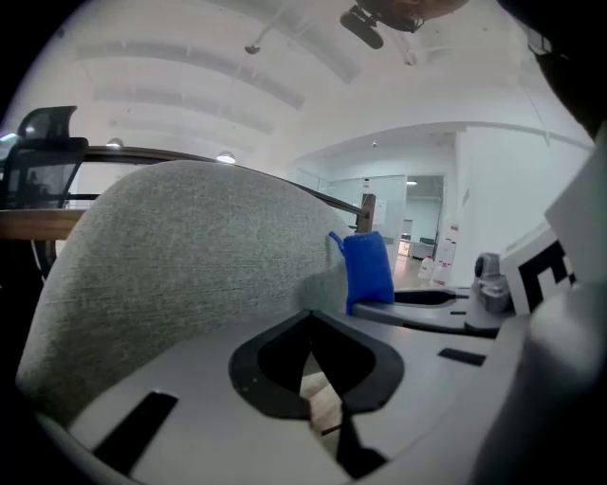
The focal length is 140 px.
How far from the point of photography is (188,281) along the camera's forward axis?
0.09 metres

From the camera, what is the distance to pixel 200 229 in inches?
3.68

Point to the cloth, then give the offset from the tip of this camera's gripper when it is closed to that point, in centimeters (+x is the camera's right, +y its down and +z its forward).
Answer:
(369,267), offset (5.0, -3.0, 1.3)

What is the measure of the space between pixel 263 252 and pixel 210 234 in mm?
48

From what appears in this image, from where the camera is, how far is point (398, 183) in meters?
3.01

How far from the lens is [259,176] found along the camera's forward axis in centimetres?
13.6

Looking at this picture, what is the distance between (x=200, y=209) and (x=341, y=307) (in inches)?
7.63

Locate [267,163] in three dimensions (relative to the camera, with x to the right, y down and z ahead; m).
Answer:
(-1.069, -2.224, 3.681)

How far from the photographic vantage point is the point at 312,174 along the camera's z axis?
4.13 meters

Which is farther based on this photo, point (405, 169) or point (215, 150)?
point (215, 150)

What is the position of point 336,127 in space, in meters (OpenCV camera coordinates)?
(0.505, -1.921, 1.998)

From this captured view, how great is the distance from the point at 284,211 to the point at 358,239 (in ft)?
0.26

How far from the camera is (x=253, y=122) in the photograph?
316.0 cm

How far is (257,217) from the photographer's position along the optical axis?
0.13m

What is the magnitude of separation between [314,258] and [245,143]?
17.533 feet

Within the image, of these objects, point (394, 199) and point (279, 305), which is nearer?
point (279, 305)

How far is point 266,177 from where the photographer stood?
142mm

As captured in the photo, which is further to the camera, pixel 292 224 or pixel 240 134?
pixel 240 134
